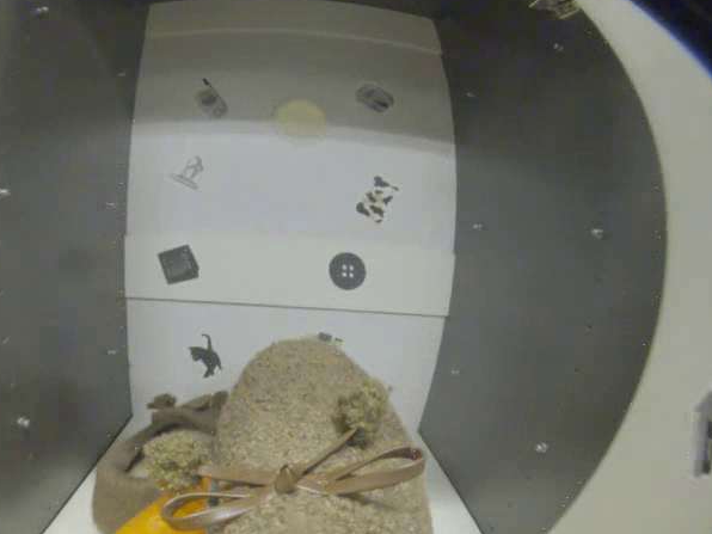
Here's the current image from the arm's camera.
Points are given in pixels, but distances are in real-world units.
distance from the point at x=527, y=476 to the point at x=526, y=188 = 9.9 inches
dist the point at x=11, y=367 to the point at x=31, y=380 = 1.1 inches
sensor-to-point at x=31, y=380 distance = 7.1 inches
depth of the point at x=253, y=341 = 15.7 inches
